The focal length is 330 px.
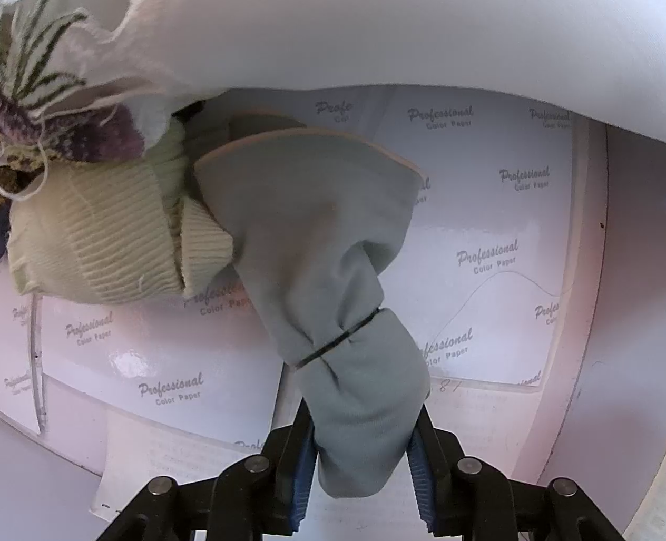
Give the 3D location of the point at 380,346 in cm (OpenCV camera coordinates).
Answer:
(1.4, 2.3, 9.7)

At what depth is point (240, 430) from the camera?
123 millimetres

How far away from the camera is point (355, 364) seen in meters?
0.09

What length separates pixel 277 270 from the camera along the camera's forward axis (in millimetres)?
99

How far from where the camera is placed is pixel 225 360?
12.4cm

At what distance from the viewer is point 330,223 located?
3.95 inches

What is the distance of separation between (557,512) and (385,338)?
75mm

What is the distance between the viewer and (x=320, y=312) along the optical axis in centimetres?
9.6

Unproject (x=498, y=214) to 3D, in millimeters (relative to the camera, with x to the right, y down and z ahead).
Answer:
(71, -26, 126)

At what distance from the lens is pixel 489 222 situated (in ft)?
0.41

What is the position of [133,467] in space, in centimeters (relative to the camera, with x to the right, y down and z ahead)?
(-10.6, 9.7, 11.8)

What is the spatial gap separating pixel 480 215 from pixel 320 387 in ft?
0.31

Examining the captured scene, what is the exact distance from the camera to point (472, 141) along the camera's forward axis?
0.414 ft

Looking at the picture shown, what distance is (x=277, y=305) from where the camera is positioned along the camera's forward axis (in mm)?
98

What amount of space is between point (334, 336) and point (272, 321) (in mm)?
20

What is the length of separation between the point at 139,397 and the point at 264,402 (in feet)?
0.20
